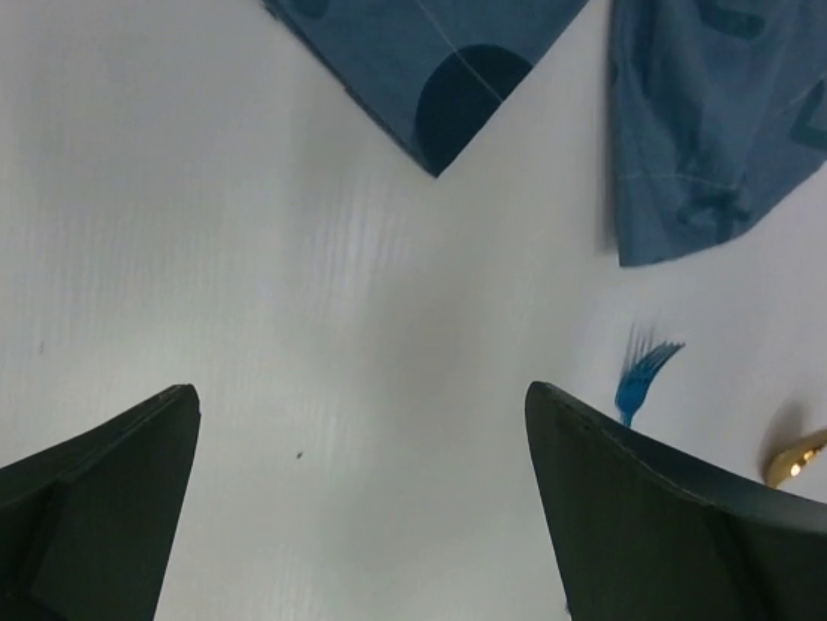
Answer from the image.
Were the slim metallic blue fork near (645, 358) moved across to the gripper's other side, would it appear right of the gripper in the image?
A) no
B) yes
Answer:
A)
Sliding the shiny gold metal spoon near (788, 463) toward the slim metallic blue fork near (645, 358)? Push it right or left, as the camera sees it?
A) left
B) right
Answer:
A)
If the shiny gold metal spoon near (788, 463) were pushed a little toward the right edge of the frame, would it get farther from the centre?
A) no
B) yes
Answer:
B)
